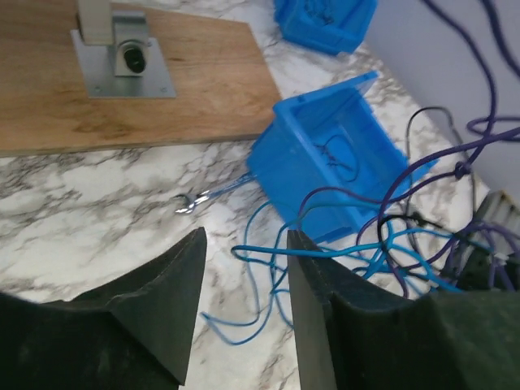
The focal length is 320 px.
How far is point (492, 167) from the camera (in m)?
0.672
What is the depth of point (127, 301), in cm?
6.7
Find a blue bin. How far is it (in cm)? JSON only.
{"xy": [327, 26], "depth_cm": 56.0}
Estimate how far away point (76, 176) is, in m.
0.317
